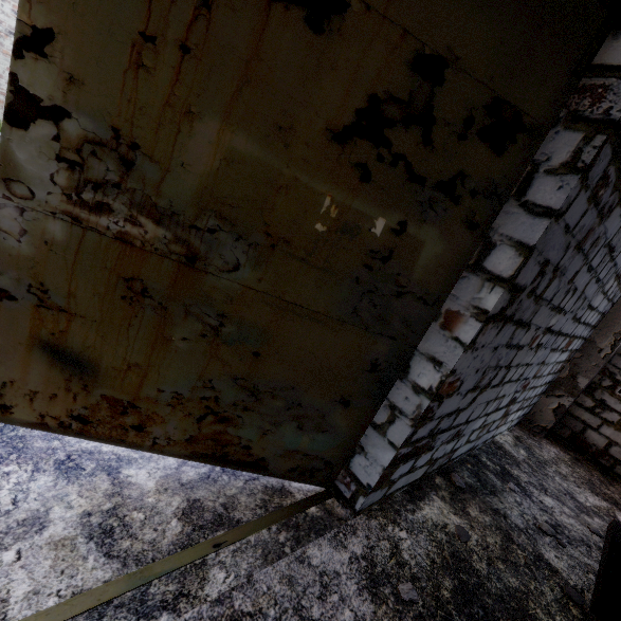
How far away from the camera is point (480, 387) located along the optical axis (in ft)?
10.6

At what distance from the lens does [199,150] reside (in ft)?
6.07

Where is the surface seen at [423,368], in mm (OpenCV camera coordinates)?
(845, 436, 2562)

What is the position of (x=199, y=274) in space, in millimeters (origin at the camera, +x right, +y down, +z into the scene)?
(-702, -227, 2113)

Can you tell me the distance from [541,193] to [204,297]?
222 centimetres

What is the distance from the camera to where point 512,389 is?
170 inches

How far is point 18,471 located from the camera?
2.28 m

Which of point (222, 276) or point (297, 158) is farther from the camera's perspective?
point (222, 276)

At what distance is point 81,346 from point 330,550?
2300 mm

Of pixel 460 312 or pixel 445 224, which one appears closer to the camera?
pixel 445 224

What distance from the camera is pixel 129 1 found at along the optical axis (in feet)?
5.13

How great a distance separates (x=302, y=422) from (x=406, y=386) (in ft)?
2.86

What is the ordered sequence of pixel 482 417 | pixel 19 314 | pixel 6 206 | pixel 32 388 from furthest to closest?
1. pixel 482 417
2. pixel 32 388
3. pixel 19 314
4. pixel 6 206

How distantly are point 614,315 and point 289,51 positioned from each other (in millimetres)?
7014

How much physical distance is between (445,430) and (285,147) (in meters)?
2.86

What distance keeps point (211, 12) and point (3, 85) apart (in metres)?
17.6

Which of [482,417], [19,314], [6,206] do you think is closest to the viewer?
[6,206]

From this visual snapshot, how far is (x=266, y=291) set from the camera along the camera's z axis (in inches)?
87.9

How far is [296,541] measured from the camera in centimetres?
249

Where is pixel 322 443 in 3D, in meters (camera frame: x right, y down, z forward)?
(0.09, 1.11, 2.84)

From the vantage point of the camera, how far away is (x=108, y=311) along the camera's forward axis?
211 cm

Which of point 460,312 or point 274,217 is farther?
point 460,312

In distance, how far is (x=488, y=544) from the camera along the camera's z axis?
336 cm
